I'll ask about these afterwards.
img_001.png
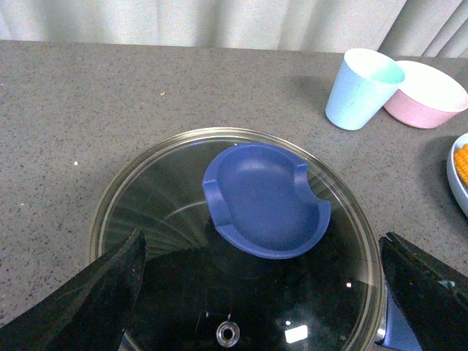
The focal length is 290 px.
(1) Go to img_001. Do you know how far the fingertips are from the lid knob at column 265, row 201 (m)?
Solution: 0.038
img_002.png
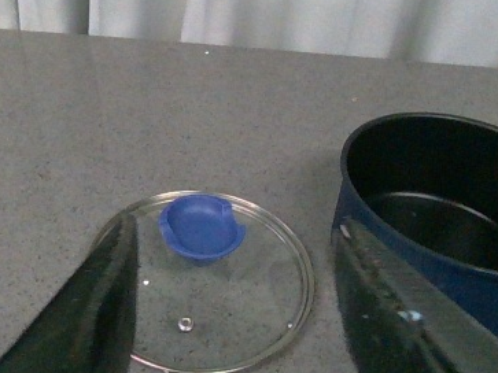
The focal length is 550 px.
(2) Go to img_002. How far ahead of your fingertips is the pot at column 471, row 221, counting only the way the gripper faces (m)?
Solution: 0.273
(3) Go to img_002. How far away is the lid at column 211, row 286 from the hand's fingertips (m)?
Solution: 0.309
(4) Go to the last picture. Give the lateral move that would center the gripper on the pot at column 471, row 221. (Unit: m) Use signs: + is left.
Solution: -0.232
